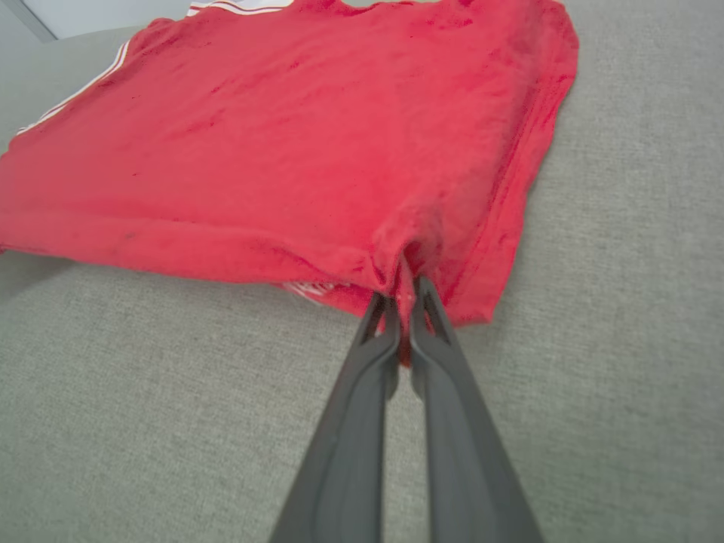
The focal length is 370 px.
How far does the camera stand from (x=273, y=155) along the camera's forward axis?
238 millimetres

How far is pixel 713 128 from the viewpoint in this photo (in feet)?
0.588

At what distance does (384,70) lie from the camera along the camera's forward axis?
0.248m

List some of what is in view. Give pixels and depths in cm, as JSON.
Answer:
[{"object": "red cloth", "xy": [280, 151], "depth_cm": 23.8}]

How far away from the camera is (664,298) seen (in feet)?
0.475

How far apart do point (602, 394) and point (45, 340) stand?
0.296 meters

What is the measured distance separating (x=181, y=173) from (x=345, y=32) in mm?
167

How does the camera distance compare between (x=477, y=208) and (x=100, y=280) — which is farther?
(x=100, y=280)

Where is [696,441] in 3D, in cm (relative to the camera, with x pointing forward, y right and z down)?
(12.2, 12.3, 6.3)

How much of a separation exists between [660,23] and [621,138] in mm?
141

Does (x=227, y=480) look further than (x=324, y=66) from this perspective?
No

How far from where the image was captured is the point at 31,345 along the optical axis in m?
0.233

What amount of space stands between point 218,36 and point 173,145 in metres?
0.150

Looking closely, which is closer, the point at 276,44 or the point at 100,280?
the point at 100,280

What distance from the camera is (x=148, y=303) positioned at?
21.7 cm

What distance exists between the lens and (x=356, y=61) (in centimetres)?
26.4

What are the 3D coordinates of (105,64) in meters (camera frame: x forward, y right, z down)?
(0.415, -0.276, -0.224)

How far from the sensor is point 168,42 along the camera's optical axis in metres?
0.368
